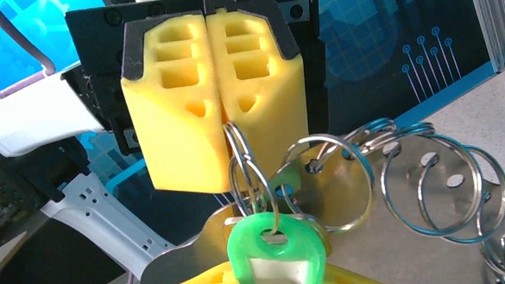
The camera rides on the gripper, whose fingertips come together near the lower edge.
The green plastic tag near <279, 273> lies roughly 0.023 m from the fingertips.
